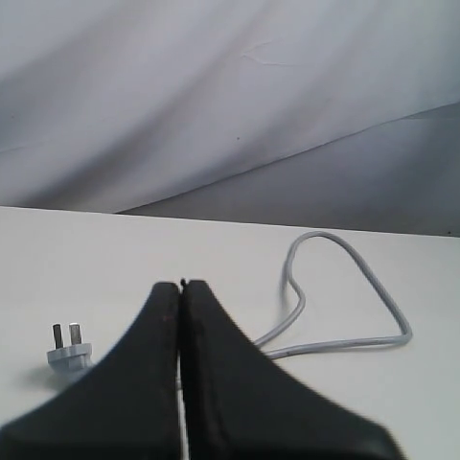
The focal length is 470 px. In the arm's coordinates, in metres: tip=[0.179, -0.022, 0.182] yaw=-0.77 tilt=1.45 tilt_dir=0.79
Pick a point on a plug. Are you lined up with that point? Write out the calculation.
Plug: pixel (68, 352)
Going straight down, the gripper lands: below the image
Error right in the image ≈ -0.068 m
Error up in the image ≈ 0.196 m
Image right, in the arm's axes = (cos(yaw), sin(yaw)) = (cos(-0.77), sin(-0.77)) = (0.718, -0.696)
Image up, in the arm's axes = (-sin(yaw), cos(yaw)) = (0.696, 0.718)
Move = error right × image right + error up × image up = -0.068 × (0.718, -0.696) + 0.196 × (0.696, 0.718) = (0.088, 0.188) m
Goal = tip + move = (0.179, -0.022) + (0.088, 0.188) = (0.267, 0.166) m
Distance to move = √(0.088² + 0.188²) = 0.208 m
Lined up (within 0.02 m)? 0.208 ≥ 0.02, so no
